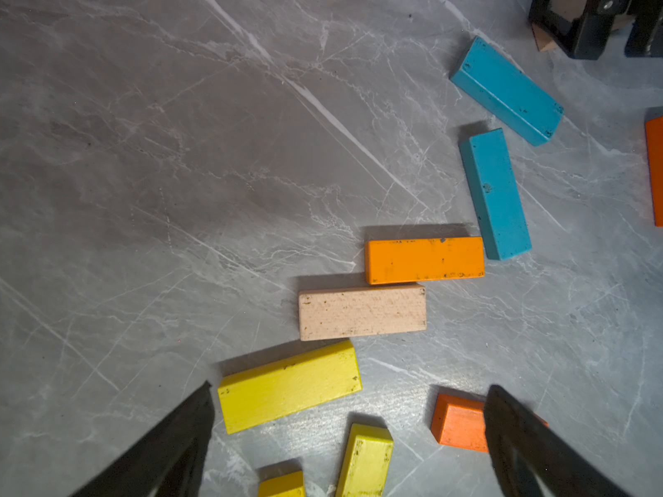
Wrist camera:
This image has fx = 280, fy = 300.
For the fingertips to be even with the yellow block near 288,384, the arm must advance 2.3 inches.
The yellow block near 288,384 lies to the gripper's left.
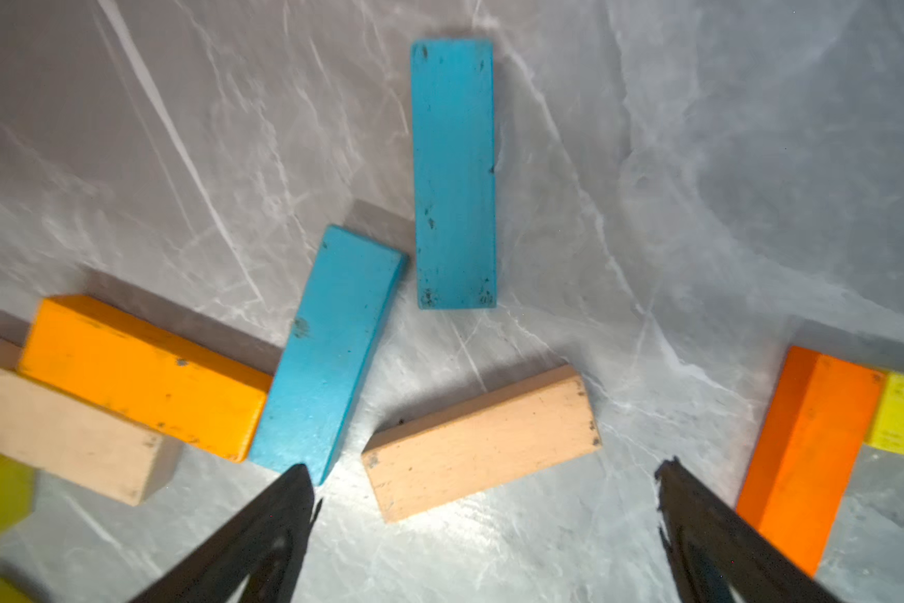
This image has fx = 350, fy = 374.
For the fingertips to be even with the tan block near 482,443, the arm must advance 1.3 inches.
